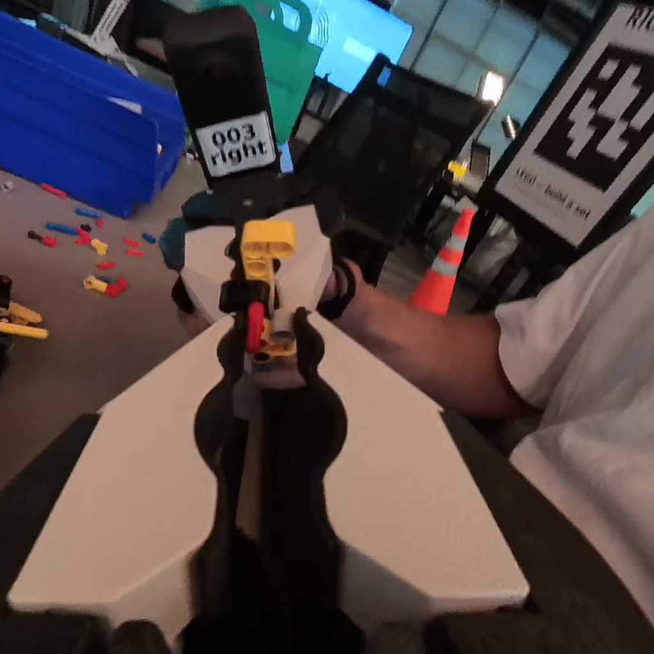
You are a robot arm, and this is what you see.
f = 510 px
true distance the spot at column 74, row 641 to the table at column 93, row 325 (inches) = 11.9
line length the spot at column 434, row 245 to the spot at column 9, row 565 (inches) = 197.2
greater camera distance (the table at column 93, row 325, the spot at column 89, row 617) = table at column 93, row 325
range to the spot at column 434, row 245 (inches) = 193.2
